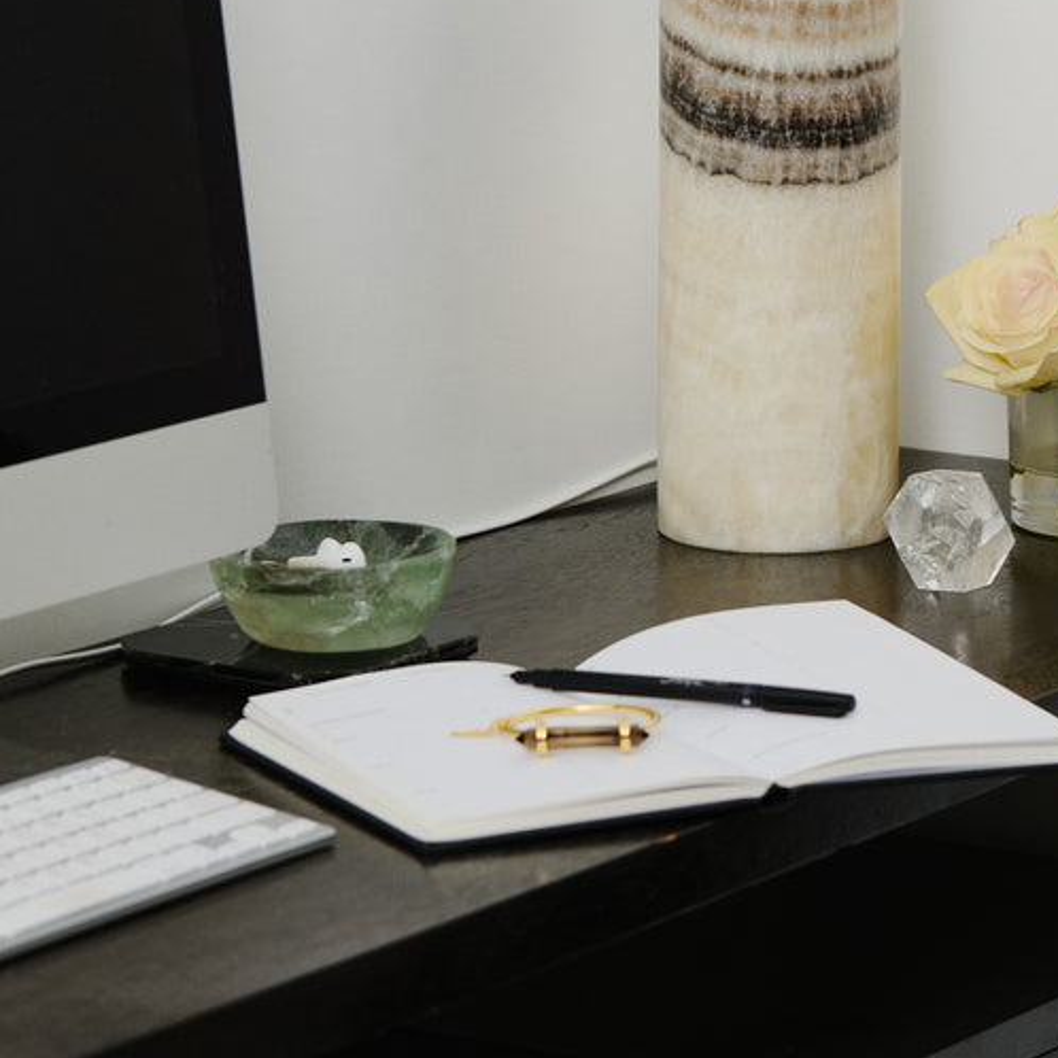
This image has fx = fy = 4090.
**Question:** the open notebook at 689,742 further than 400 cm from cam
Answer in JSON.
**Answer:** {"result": false}

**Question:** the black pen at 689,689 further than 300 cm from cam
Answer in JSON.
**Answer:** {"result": false}

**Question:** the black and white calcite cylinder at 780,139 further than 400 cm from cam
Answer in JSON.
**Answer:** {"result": false}

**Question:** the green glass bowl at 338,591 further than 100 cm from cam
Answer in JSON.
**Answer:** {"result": true}

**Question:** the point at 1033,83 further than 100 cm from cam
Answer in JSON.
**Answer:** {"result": true}

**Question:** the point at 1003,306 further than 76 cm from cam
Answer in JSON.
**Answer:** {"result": true}

